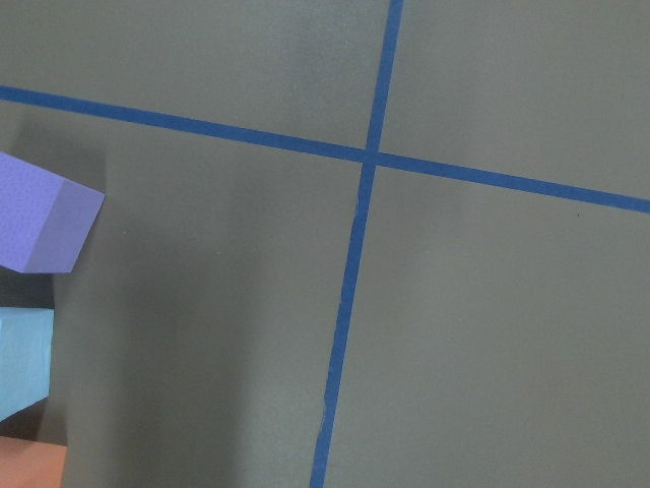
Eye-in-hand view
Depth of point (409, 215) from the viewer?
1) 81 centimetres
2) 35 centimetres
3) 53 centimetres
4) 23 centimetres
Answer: 2
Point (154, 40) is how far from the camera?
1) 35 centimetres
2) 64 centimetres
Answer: 1
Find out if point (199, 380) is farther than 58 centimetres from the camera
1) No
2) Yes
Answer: 1
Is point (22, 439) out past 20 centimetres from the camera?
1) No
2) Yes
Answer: 2
